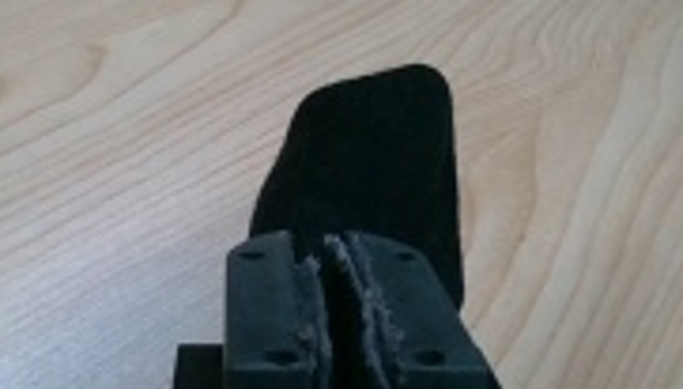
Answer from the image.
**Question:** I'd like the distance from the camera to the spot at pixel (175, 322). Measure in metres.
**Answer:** Roughly 0.182 metres from the viewpoint.

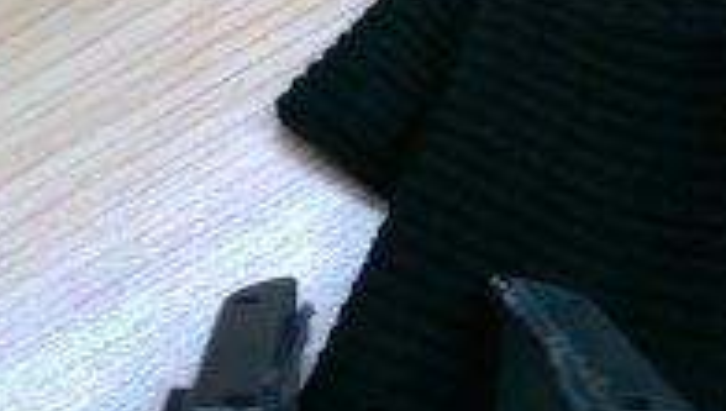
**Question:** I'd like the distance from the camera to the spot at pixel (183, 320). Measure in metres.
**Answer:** Roughly 0.114 metres from the viewpoint.

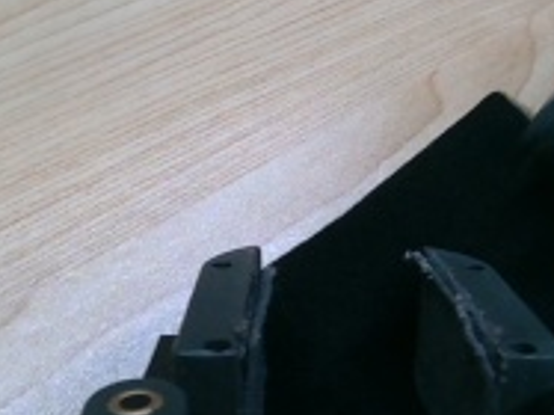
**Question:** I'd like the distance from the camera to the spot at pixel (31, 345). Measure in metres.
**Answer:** Roughly 0.127 metres from the viewpoint.

